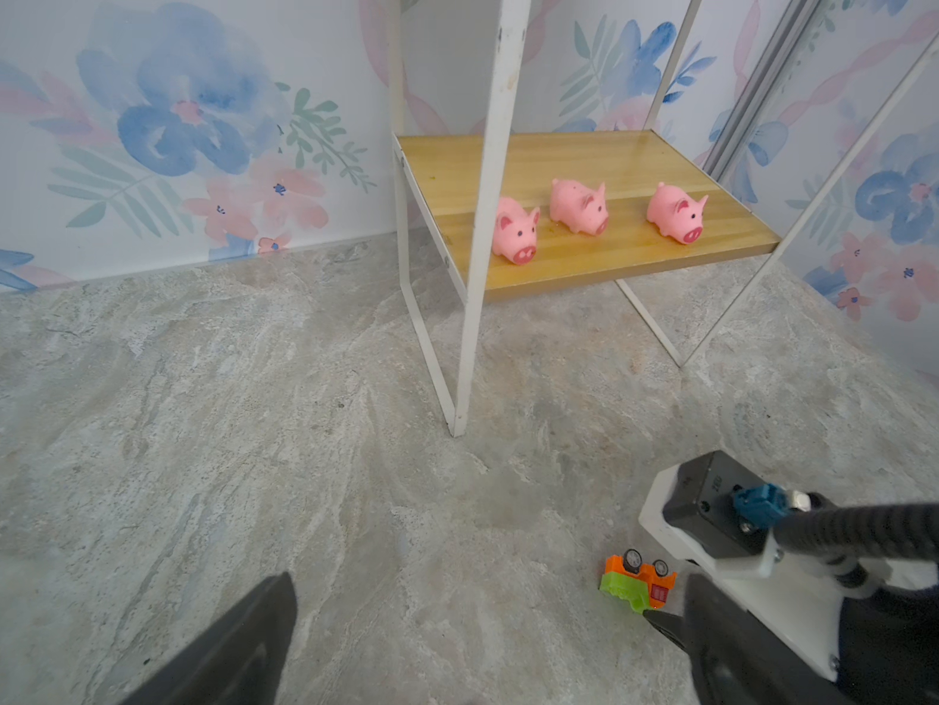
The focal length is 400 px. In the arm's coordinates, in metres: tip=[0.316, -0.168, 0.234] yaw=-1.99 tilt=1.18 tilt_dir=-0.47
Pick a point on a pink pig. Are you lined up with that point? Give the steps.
Pink pig: at (674, 212)
Going straight down, the gripper lands at: (439, 685)
Gap right in the picture ≈ 0.152 m
Gap up in the picture ≈ 0.254 m
Picture right, in the arm's axes = (cos(yaw), sin(yaw)) = (cos(-1.99), sin(-1.99)) = (-0.407, -0.913)
Picture up, in the arm's axes = (-sin(yaw), cos(yaw)) = (0.913, -0.407)
Move = gap right * picture right + gap up * picture up = 0.152 * (-0.407, -0.913) + 0.254 * (0.913, -0.407) = (0.170, -0.242) m
Target = tip + move = (0.316, -0.168) + (0.170, -0.242) = (0.486, -0.410) m
Distance to move = sqrt(0.170^2 + (-0.242)^2) = 0.296 m
Lined up (within 0.02 m)? 0.296 >= 0.02, so no
